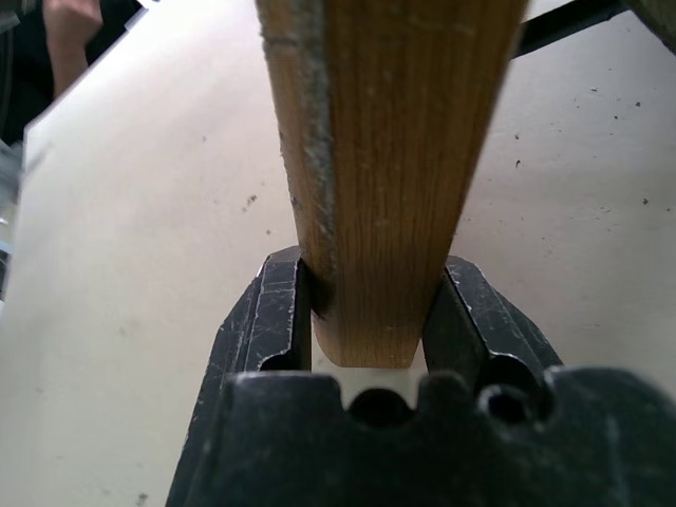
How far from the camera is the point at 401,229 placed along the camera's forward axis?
0.065m

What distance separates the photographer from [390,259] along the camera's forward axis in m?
0.070

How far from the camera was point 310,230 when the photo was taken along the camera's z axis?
0.070m

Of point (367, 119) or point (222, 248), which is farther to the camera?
point (222, 248)

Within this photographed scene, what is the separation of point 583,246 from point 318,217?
8.1 centimetres

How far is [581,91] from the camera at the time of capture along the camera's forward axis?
0.432 feet

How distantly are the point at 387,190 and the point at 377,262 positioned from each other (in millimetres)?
15

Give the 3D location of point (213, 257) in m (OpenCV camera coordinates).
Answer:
(-0.053, 0.002, 0.187)

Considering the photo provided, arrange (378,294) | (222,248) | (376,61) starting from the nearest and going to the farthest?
(376,61), (378,294), (222,248)

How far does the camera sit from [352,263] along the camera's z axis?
0.072 m

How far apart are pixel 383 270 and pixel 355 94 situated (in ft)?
0.098

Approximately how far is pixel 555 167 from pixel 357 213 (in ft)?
0.296

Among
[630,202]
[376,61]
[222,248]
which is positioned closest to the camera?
[376,61]

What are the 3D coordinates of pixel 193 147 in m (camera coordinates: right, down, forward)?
(-0.085, -0.065, 0.256)

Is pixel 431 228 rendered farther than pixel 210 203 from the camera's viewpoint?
No

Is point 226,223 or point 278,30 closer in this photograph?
point 278,30

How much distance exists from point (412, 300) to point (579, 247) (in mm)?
58

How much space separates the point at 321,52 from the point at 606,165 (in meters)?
0.103

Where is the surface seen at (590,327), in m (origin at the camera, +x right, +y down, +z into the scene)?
(0.059, 0.017, 0.095)

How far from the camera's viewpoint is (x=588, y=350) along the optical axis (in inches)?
3.59

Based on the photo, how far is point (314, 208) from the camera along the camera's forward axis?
0.065 m

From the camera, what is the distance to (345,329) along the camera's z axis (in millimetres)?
93

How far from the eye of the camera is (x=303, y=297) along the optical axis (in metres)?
0.077
